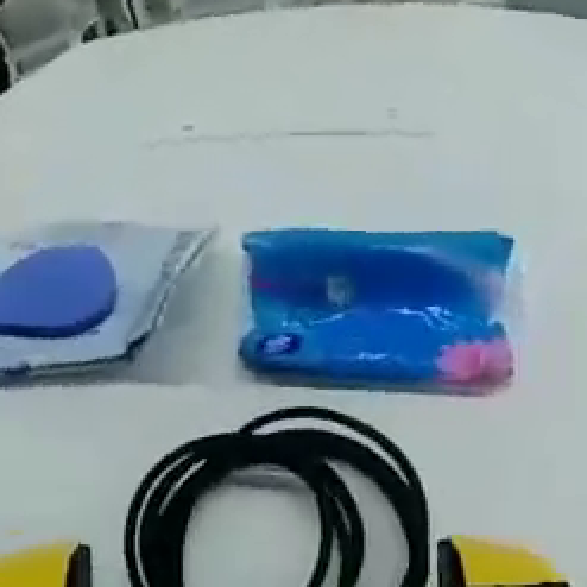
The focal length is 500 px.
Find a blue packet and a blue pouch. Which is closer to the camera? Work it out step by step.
Blue packet: at (379, 303), depth: about 23.3 cm
Blue pouch: at (51, 293), depth: about 29.0 cm
Compare the depths: 23.3 < 29.0
Closer: blue packet
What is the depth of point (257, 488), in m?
0.20
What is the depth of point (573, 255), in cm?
25.9
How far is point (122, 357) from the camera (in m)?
0.24
